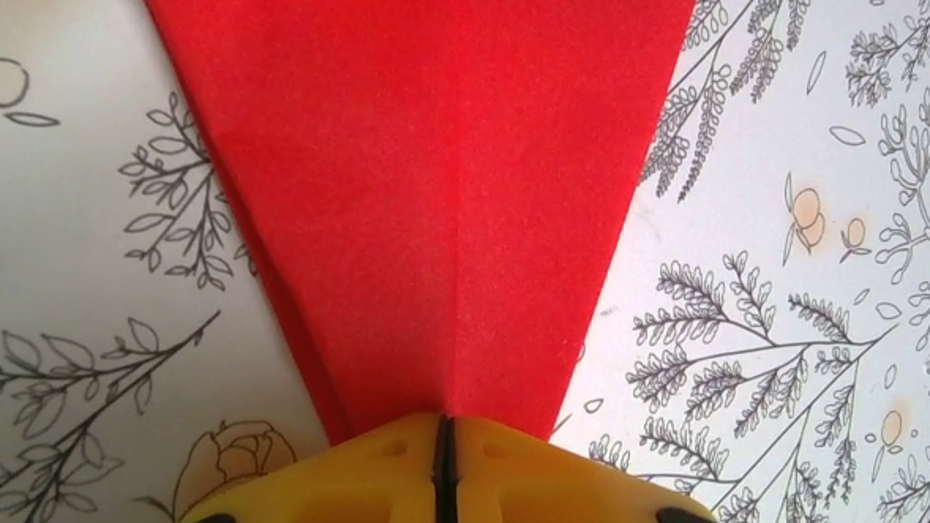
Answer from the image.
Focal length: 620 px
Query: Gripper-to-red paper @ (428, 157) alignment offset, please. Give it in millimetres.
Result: left by 3 millimetres, then up by 41 millimetres
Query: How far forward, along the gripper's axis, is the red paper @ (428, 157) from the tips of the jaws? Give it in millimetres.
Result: ~17 millimetres
